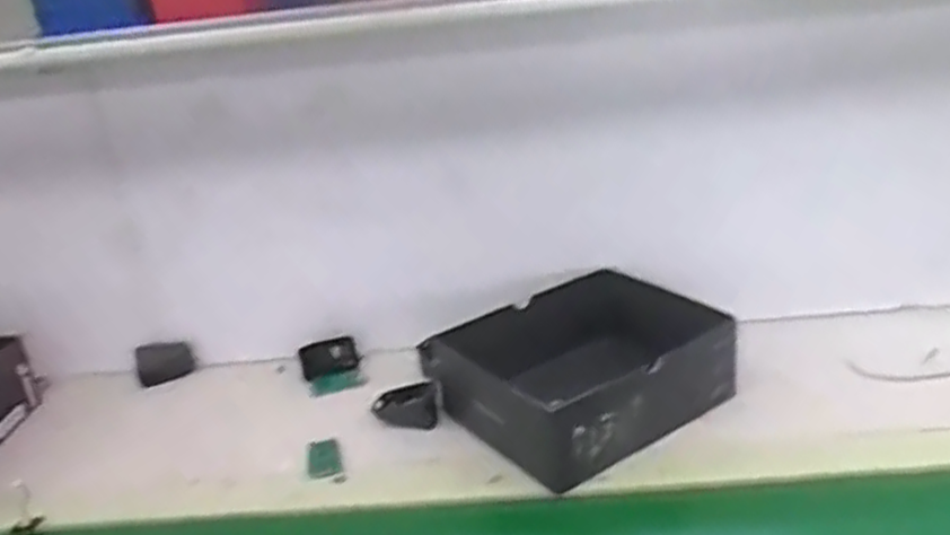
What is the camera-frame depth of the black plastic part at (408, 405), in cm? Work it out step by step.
Edge pixels: (370, 406), (437, 406)
Physical size across the view ≈ 6.9 cm
Size in the image = 437 - 370 = 67 px
Focal length ≈ 820 px
Depth = focal length · physical size / size in the image = 820 · 6.9 / 67 = 84.4 cm
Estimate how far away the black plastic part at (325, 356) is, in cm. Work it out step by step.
Edge pixels: (300, 365), (356, 349)
Physical size across the view ≈ 6.9 cm
Size in the image = √((356 - 300)² + (365 - 349)²) = 58 px
Depth = focal length · physical size / size in the image = 820 · 6.9 / 58 = 97.6 cm
